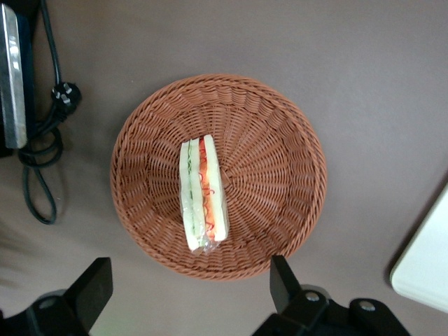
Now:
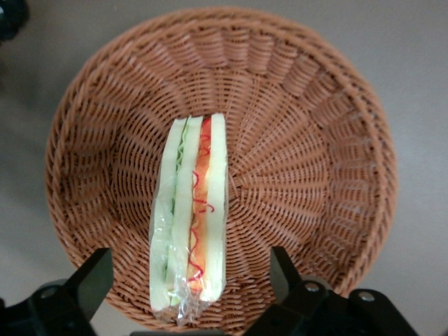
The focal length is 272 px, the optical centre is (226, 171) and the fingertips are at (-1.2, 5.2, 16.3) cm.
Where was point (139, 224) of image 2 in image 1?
[172, 213]
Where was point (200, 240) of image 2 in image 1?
[209, 209]
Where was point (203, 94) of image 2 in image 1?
[196, 124]
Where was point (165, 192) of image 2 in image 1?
[185, 187]
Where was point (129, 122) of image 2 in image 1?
[154, 150]
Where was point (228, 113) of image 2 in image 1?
[214, 132]
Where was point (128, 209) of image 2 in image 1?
[163, 205]
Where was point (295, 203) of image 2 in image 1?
[268, 180]
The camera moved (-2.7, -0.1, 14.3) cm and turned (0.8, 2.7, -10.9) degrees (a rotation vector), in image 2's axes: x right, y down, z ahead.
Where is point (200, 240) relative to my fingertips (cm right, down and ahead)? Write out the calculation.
In image 1: (209, 209)
Lens distortion: small
With the camera's turn undone = (209, 209) rotated by (-0.8, -2.7, 10.9) degrees = (189, 208)
Parallax in y = 208 - 240 = -32 px
Pixels from centre = 208 - 171 = 37 px
Depth = (focal length * move down - pixels from centre * move ahead) / parallax = (272 * (-0.1) - 37 * 14.3) / (-32) = (-27.2 - 529.1) / (-32) = -556.3 / (-32) = 17.4 cm
Right of the camera = (x - centre x) * depth / focal length = (200 - 226) * 17.4 / 272 = -1.7 cm
Down from the camera = (y - centre y) * depth / focal length = (240 - 171) * 17.4 / 272 = 4.4 cm
Offset = (right, down, depth) - fingertips = (-1.7, 4.4, 17.4) - (-1.2, 5.2, 16.3) = (-0.5, -0.8, 1.1) cm
Would the fingertips close on that exact spot? maybe
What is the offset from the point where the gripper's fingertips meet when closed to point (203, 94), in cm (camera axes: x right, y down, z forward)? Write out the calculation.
In image 1: (196, 124)
Lens distortion: small
With the camera's turn undone = (196, 124) rotated by (-0.8, -2.7, 10.9) degrees = (192, 122)
Parallax in y = 122 - 94 = 28 px
Pixels from centre = 122 - 171 = -49 px
Depth = (focal length * move down - pixels from centre * move ahead) / parallax = (272 * (-0.1) - (-49) * 14.3) / 28 = (-27.2 - (-700.7)) / 28 = 673.5 / 28 = 24.1 cm
Right of the camera = (x - centre x) * depth / focal length = (203 - 226) * 24.1 / 272 = -2.0 cm
Down from the camera = (y - centre y) * depth / focal length = (94 - 171) * 24.1 / 272 = -6.8 cm
Offset = (right, down, depth) - fingertips = (-2.0, -6.8, 24.1) - (-1.2, 5.2, 16.3) = (-0.8, -12.0, 7.8) cm
Would the fingertips close on that exact spot? no
